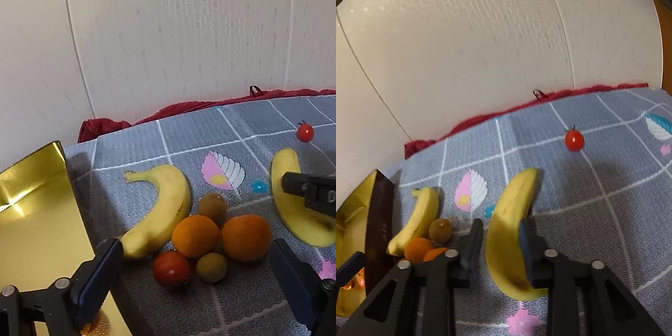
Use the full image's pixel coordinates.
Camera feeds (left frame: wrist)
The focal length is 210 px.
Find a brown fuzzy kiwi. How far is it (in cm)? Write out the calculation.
Position in the image: (212, 205)
Opposite edges: (200, 199), (226, 213)
Size in the image = sqrt((226 - 200)**2 + (213 - 199)**2) = 30 px
Physical size ~ 2.7 cm
Depth = focal length * physical size / size in the image = 210 * 2.7 / 30 = 18.9 cm
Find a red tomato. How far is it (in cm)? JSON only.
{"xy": [171, 268], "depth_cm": 14.5}
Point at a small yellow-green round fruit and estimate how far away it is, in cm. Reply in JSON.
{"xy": [211, 267], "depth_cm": 14.8}
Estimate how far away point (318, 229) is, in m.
0.16
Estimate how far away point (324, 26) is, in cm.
30.6
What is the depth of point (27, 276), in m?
0.15
